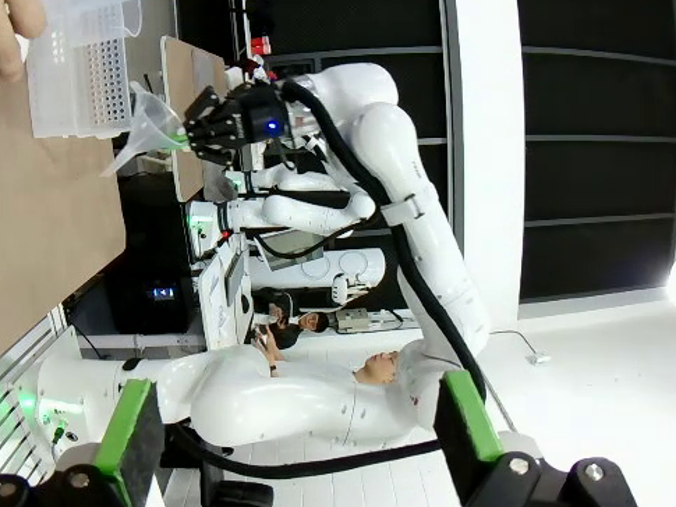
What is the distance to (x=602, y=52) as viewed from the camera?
4.17 m

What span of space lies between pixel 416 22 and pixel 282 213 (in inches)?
128.38

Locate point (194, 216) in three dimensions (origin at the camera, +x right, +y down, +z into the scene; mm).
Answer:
(-538, -139, 1837)

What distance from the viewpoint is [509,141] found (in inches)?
169.01

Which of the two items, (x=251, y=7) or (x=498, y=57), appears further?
(x=498, y=57)

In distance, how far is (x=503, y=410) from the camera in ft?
11.42

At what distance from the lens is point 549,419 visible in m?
3.25

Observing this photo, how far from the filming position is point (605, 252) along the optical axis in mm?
4789

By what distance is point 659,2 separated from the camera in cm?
402.1

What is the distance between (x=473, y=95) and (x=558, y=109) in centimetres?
91.2

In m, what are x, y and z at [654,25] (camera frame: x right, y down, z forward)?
(3.311, -2.310, 4.097)

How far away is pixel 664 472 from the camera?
8.067 feet

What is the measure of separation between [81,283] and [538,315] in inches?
186.55

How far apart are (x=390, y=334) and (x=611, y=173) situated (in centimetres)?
275.2

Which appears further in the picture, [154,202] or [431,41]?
[431,41]

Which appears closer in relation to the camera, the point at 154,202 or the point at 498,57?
the point at 154,202

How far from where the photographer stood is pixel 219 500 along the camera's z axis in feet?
7.47
